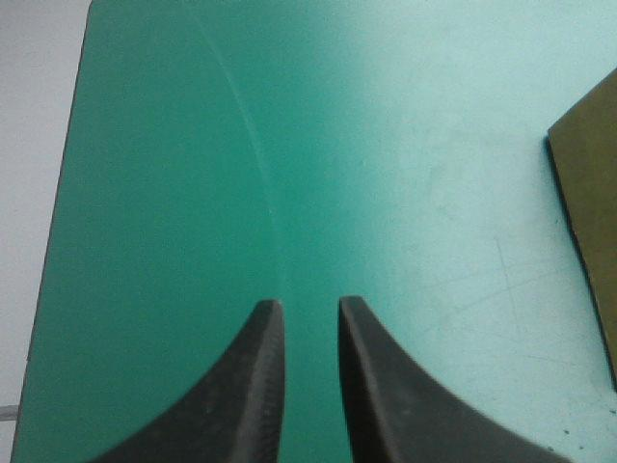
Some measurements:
**Question:** Depth estimate for the spot at (97, 335), please. (Unit: inches)
**Answer:** Around 14.0 inches

**Question:** I'd like the distance from the camera to the spot at (289, 195). (Unit: inches)
**Answer:** Around 14.7 inches

**Question:** Which is at less depth: the spot at (283, 186) or the spot at (555, 241)?
**Answer:** The spot at (555, 241)

**Question:** Which is at less depth: the spot at (91, 112) or the spot at (447, 171)?
**Answer:** The spot at (447, 171)

**Question:** What is the distance between the camera and the spot at (490, 112) in inches?
**Answer:** Around 14.6 inches

